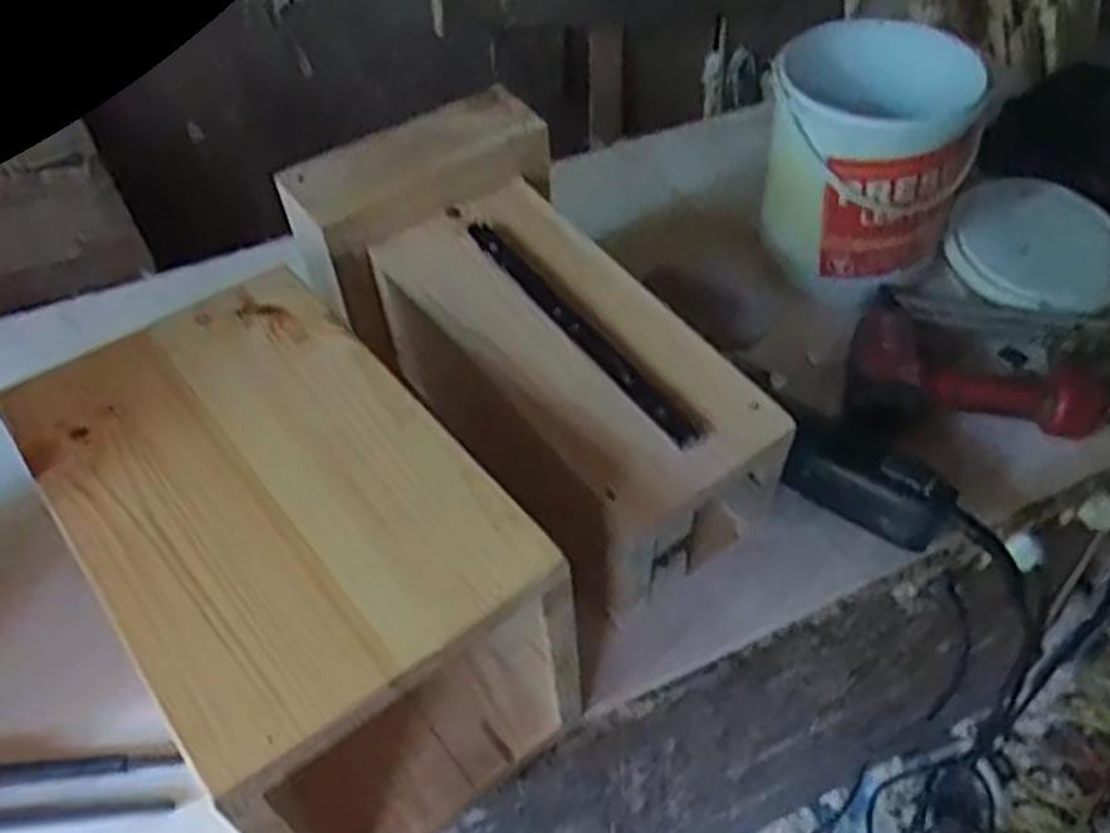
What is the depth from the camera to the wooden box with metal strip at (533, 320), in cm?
66.3
